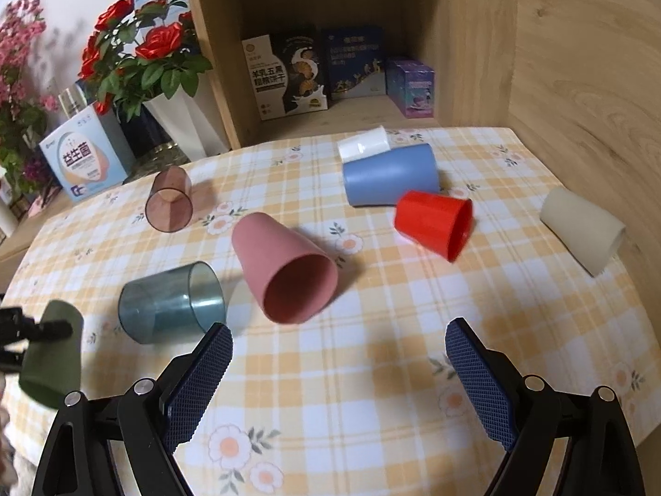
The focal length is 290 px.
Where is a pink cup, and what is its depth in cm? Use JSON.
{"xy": [290, 275], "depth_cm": 27.2}
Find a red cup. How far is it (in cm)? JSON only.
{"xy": [437, 221], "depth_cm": 24.9}
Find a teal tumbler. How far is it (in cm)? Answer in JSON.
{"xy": [169, 307], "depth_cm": 20.6}
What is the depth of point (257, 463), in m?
0.168
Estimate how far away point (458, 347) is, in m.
0.098
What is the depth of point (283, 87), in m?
0.601
